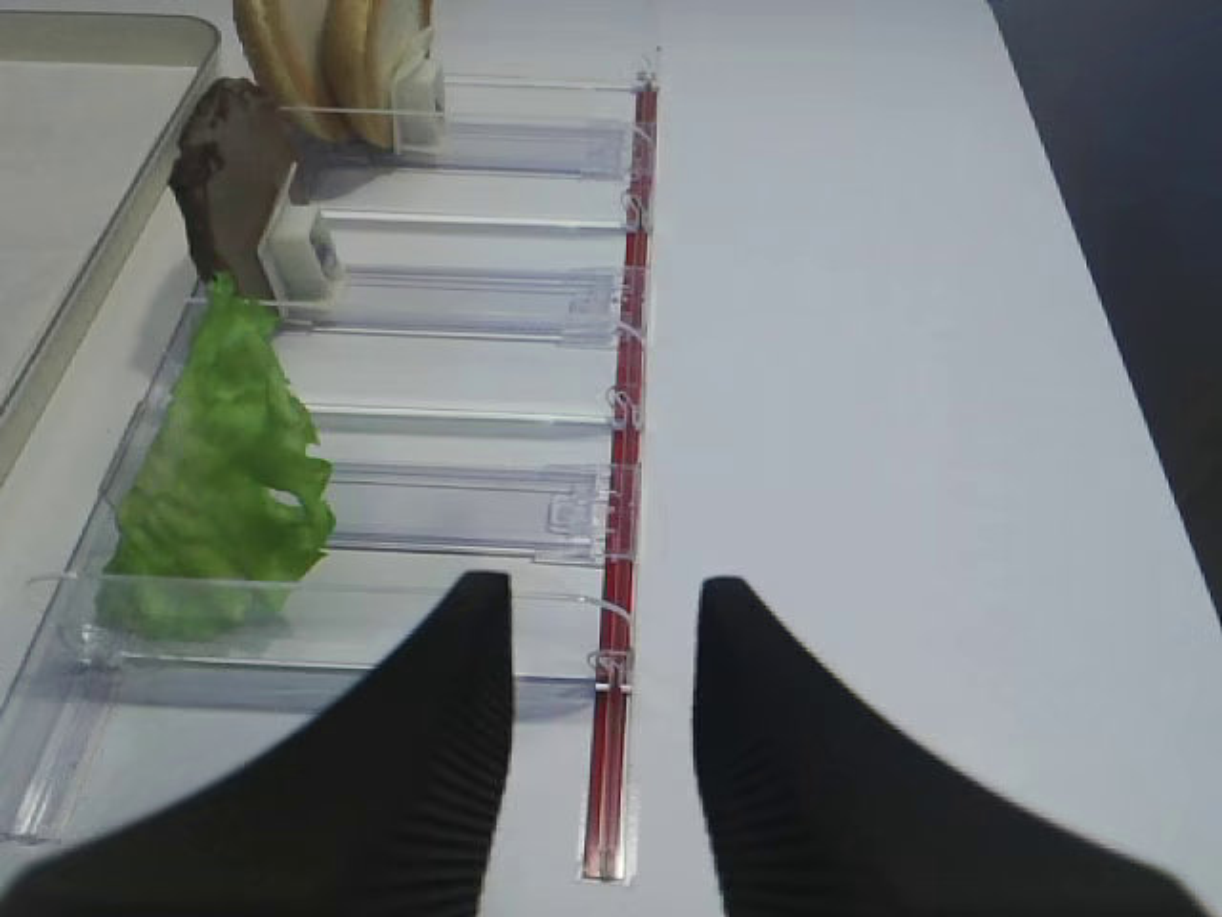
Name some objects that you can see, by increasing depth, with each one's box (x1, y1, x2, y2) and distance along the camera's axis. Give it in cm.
1. green lettuce leaf: [97, 273, 336, 640], 28.0 cm
2. clear acrylic rack: [0, 0, 659, 885], 37.7 cm
3. bread slice: [233, 0, 351, 141], 39.3 cm
4. bread slice: [323, 0, 432, 149], 39.4 cm
5. white tray: [0, 11, 220, 481], 48.8 cm

